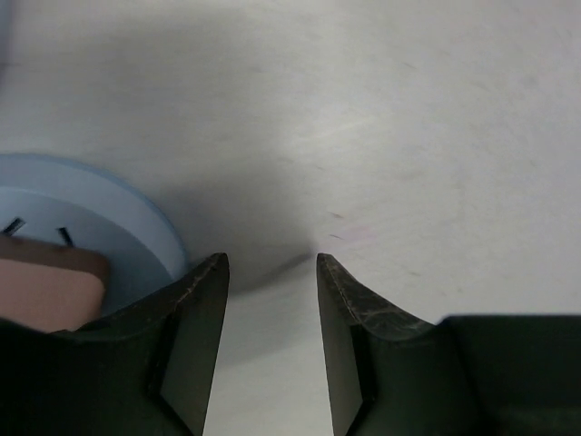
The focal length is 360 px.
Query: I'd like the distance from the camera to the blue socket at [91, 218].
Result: roughly 0.116 meters
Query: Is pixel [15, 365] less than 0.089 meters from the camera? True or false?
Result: true
